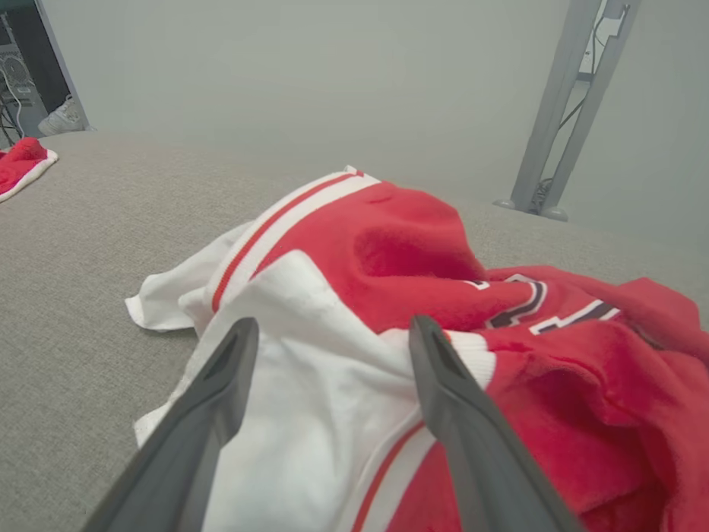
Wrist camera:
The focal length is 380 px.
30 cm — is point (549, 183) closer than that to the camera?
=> No.
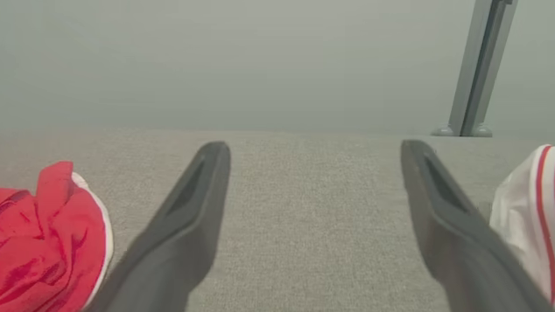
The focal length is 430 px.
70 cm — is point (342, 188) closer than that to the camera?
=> Yes.
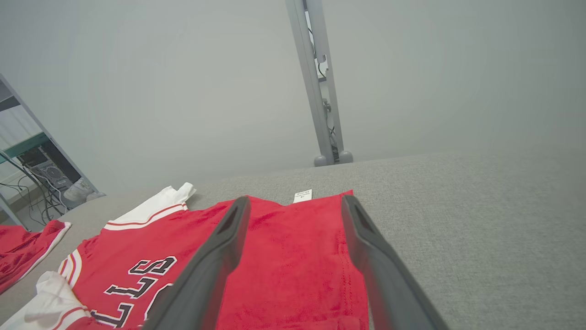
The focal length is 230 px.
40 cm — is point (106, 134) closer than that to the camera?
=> No.
